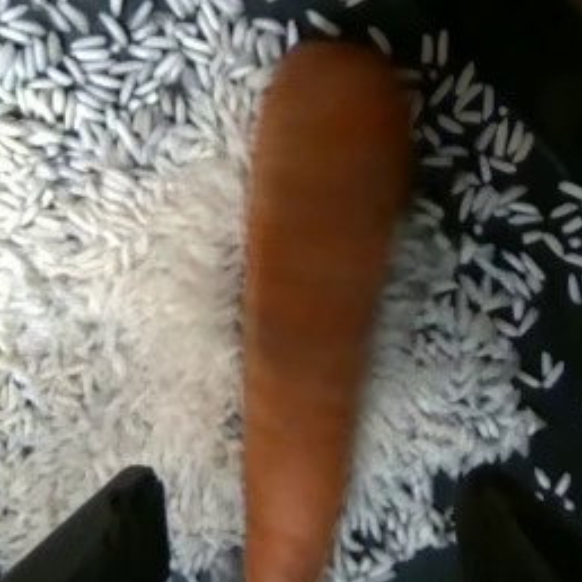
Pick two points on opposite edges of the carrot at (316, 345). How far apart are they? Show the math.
Real size ~ 2.4 cm
Edges: (244, 339), (369, 351)
Apparent size = sqrt((369 - 244)**2 + (351 - 339)**2) = 126 px
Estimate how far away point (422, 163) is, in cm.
14.8
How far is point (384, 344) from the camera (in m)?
0.158
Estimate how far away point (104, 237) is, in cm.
14.8
